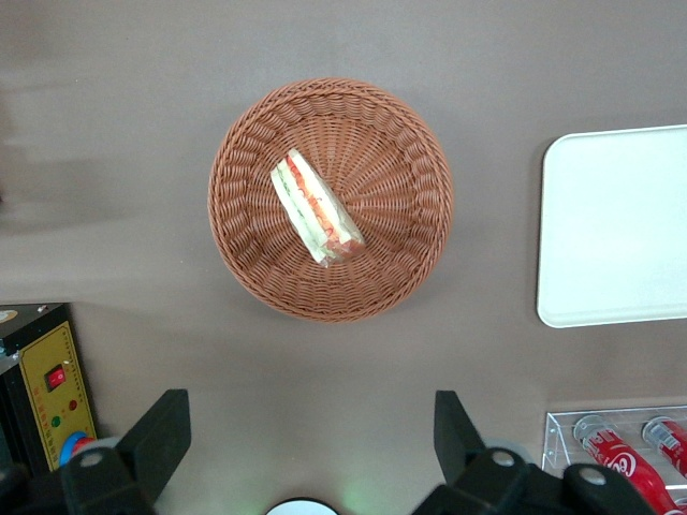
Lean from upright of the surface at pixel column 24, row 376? 1 degree
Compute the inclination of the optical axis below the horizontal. 75 degrees
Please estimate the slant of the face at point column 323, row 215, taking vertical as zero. 48 degrees
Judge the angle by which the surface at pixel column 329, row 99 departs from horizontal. 67 degrees
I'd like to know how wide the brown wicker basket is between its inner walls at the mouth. 0.27 m
